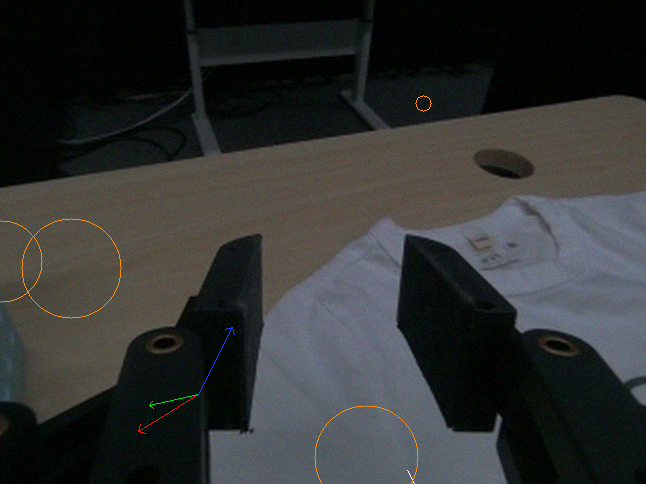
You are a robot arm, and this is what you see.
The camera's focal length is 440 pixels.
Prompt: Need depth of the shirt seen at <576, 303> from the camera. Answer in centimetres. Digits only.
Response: 25.4

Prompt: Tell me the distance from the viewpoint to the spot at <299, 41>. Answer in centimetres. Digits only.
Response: 183.3

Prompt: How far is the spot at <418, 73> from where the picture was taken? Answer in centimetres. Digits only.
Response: 253.4

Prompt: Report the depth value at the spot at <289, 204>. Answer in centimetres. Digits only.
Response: 31.9

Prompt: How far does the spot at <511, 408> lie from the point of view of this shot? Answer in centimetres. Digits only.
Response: 7.0

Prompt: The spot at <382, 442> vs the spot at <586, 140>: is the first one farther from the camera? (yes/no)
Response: No.

